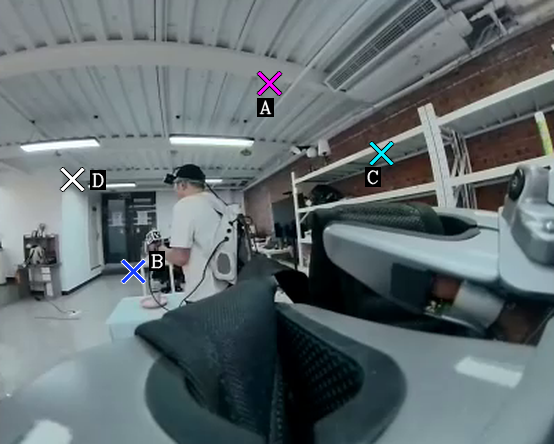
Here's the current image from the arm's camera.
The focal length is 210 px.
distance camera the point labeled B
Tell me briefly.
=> Its depth is about 5.14 meters.
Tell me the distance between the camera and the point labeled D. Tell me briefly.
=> It's roughly 3.63 meters from the lens.
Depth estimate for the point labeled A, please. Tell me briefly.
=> It's about 2.17 meters away.
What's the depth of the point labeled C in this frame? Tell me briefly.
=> The depth is 1.85 meters.
